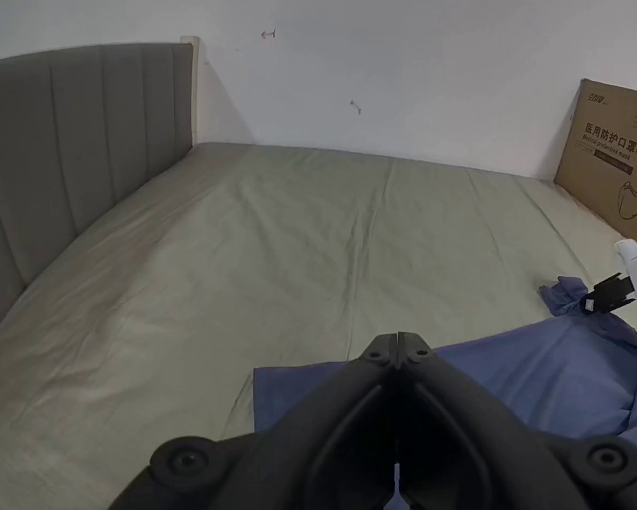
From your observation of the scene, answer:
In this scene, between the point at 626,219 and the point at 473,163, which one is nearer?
the point at 626,219

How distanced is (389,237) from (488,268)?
0.658ft

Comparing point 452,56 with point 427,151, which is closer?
point 452,56

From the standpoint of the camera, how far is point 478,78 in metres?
0.858

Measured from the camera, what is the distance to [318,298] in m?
0.440

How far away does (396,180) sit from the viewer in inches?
33.16

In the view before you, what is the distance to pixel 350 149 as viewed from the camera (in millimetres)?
1064

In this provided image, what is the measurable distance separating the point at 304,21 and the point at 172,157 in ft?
2.002

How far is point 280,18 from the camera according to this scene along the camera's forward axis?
0.812m

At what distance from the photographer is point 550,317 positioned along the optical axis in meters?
0.394

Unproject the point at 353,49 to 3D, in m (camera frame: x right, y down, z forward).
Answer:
(0.084, -0.676, 0.857)

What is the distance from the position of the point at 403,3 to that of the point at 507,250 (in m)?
0.855

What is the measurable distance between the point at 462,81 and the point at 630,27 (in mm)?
946

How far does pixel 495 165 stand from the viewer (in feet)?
3.426

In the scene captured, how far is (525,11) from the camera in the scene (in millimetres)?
671

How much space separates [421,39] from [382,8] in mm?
172

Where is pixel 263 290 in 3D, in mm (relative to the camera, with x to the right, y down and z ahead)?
(-81, 52, 449)

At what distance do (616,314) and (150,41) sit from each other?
1574mm

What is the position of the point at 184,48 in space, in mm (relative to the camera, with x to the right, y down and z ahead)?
(-470, -618, 783)

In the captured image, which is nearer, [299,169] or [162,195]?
[162,195]

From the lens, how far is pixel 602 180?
74.9 centimetres
